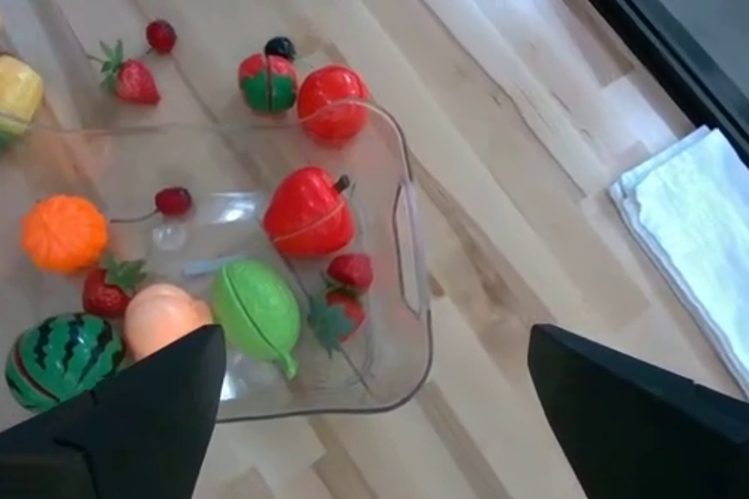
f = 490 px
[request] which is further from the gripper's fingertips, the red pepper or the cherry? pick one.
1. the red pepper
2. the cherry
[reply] 2
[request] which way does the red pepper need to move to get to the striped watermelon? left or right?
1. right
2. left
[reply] 2
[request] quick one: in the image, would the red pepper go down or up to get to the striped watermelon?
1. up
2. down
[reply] 2
